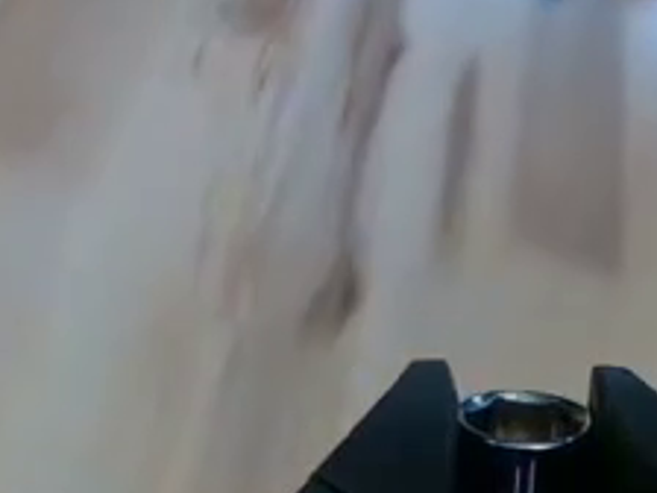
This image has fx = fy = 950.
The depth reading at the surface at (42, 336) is 264 mm.
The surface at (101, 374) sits 262 mm from the camera.
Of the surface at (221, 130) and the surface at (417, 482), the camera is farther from the surface at (221, 130).
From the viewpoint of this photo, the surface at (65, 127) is 300 mm away.
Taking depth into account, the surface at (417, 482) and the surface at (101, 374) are 199 mm apart.
